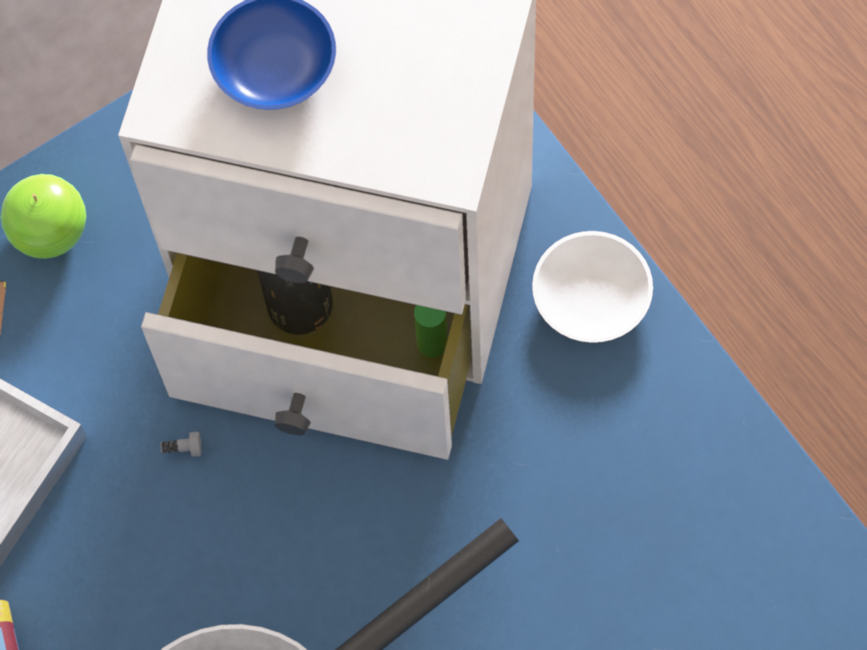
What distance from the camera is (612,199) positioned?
2.709 m

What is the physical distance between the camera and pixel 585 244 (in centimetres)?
185.8

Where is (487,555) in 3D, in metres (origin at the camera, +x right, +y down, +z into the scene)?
(0.039, 0.166, 1.659)

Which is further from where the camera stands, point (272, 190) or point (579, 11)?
point (579, 11)

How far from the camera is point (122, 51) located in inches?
93.73

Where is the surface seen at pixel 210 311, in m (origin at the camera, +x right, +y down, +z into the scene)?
(-0.179, -0.011, 1.853)

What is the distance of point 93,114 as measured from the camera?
6.339ft

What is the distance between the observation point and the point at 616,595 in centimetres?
176.7

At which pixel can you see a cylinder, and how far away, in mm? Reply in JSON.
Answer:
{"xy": [430, 331], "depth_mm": 1779}

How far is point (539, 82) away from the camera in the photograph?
2.768 m

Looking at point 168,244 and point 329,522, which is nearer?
point 168,244

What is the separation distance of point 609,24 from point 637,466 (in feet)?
3.608

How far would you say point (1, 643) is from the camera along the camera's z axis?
68.55 inches

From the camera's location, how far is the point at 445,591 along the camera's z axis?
1.659 m

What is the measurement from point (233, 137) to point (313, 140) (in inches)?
2.13

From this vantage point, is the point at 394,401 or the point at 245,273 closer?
the point at 394,401

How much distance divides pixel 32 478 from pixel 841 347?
1.137 meters

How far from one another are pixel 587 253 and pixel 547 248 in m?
0.035
